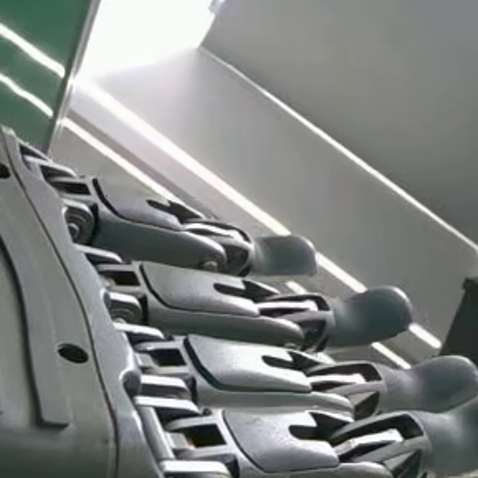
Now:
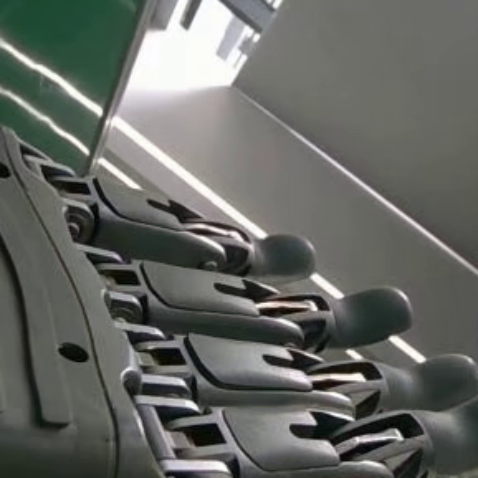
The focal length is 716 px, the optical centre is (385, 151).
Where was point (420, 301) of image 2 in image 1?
[395, 258]
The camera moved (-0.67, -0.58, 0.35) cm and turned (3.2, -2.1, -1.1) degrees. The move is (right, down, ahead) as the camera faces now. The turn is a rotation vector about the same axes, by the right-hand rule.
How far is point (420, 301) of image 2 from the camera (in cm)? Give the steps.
Same point in image 1: (395, 258)
Lens distortion: small
Corrected for the turn = (395, 258) rotated by (-3.2, 2.1, 1.1) degrees = (419, 300)
Parallax in x = 419 - 420 = -1 px, too small to triangulate
Depth: about 385.1 cm
